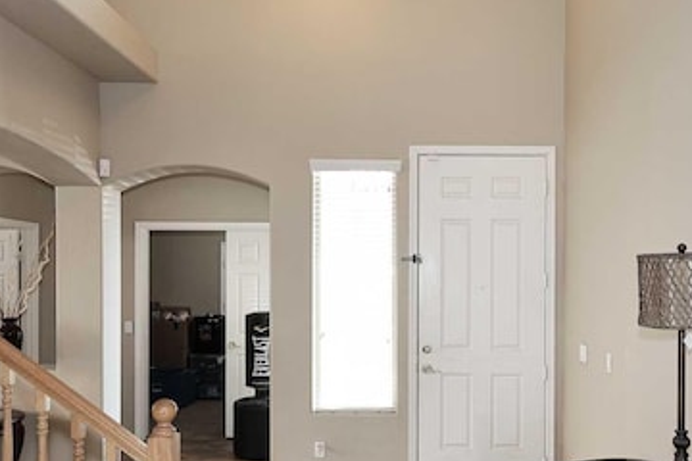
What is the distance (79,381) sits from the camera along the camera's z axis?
16.5 feet

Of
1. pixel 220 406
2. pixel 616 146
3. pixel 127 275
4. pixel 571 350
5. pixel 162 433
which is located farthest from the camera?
pixel 220 406

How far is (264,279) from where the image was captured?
6.78 m

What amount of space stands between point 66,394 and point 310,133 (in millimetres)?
3033

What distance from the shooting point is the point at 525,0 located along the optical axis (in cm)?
497

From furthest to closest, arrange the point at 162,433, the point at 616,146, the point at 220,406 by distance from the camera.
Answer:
the point at 220,406
the point at 616,146
the point at 162,433

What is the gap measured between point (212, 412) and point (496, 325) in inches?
177

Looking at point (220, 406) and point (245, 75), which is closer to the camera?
point (245, 75)

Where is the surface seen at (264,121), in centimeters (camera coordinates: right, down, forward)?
(-56, -75, 505)

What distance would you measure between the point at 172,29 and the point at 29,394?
2.74 m

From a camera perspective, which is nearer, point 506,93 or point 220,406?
point 506,93

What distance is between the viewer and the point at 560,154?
4.88 meters

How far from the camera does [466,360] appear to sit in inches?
192

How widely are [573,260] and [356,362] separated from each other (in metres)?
1.68

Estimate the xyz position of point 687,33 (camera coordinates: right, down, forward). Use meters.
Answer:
(1.35, -0.78, 2.74)

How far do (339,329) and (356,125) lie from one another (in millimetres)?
1455

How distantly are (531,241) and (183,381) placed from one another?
5.19m

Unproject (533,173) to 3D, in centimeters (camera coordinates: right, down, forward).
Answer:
(133, -40, 491)

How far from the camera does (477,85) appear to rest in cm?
498

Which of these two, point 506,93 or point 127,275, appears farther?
point 127,275

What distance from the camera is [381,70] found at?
5.02 metres

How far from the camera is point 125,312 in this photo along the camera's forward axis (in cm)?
632

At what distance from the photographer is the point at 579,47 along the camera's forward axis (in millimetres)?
4501
